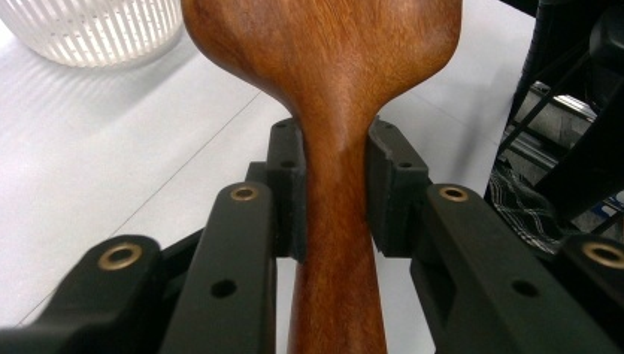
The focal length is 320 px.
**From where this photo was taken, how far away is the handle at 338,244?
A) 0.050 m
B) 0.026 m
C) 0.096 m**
C

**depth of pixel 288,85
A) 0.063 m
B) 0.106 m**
B

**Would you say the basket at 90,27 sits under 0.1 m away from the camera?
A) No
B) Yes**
A

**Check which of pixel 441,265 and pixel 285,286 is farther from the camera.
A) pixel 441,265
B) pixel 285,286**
B

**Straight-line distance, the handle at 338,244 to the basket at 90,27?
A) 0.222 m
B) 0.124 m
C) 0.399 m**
A

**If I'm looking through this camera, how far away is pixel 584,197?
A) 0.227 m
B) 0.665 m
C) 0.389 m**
C

